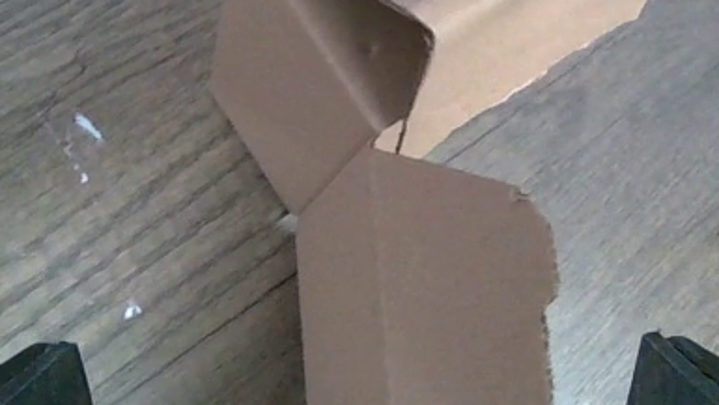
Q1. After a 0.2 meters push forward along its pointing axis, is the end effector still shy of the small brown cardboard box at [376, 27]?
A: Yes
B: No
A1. B

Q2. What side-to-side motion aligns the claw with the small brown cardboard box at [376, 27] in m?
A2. 0.004 meters right

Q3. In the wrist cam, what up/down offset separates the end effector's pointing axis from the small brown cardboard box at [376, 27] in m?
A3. 0.020 meters up

